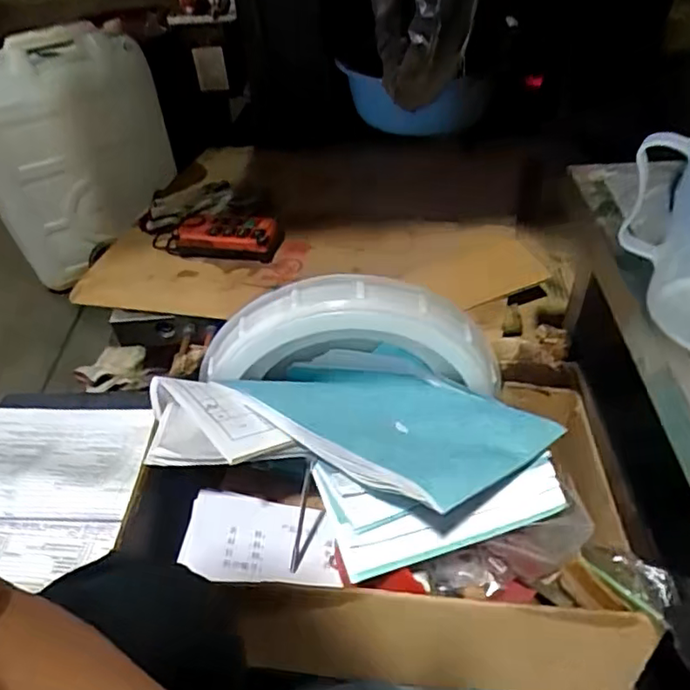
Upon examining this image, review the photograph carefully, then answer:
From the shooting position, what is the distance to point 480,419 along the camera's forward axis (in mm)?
566

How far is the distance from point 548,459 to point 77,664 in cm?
40.7

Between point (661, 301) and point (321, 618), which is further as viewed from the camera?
point (321, 618)

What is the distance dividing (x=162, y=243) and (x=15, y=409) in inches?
14.04

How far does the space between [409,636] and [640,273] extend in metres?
0.320

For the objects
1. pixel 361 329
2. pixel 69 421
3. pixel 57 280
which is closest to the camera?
pixel 361 329

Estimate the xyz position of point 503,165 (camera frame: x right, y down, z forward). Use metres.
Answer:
(0.280, -0.317, 1.033)

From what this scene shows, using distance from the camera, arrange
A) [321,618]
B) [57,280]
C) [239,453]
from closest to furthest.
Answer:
[321,618]
[239,453]
[57,280]

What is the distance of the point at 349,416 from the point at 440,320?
137 mm

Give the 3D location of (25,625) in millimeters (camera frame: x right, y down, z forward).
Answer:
(-155, 136, 284)

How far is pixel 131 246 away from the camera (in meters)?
1.018

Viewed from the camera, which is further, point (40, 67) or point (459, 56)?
point (40, 67)

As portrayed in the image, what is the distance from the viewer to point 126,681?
26.4 centimetres

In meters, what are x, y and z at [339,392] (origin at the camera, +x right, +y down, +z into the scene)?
(-0.006, 0.049, 0.606)

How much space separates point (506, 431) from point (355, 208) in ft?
1.891

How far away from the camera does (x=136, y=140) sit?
117.5cm

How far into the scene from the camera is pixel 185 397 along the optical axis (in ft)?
1.886

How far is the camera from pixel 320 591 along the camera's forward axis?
45.6cm

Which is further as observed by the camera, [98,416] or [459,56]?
[98,416]

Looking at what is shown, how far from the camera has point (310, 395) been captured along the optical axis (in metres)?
0.593

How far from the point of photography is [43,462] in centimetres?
69.9

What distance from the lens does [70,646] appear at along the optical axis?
0.280 metres

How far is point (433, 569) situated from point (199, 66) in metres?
1.127
